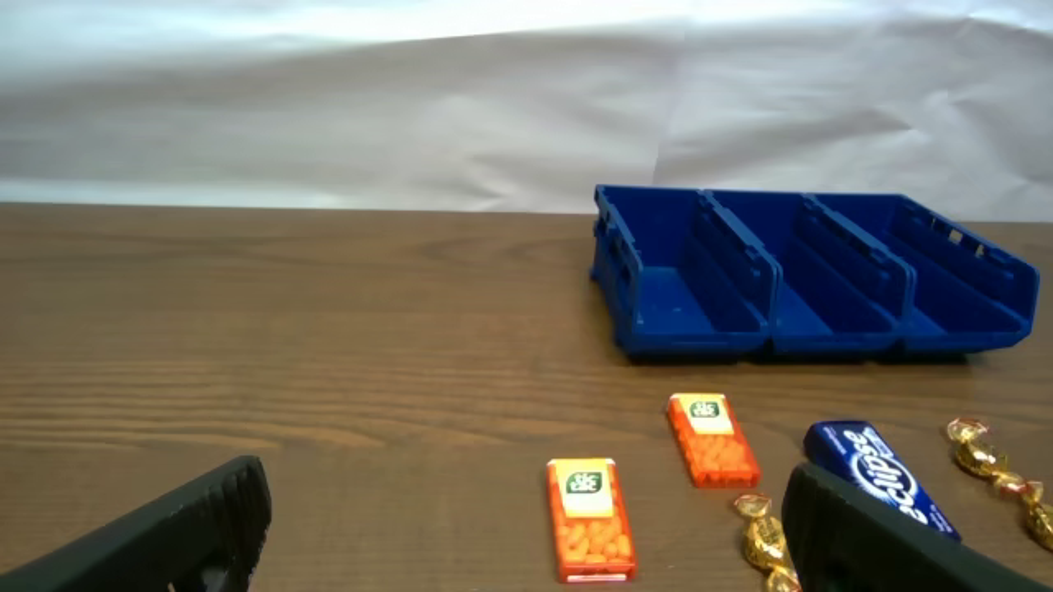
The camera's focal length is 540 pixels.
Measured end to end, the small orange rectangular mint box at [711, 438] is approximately 6.2 centimeters.
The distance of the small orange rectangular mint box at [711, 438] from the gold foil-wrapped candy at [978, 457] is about 15.7 centimeters.
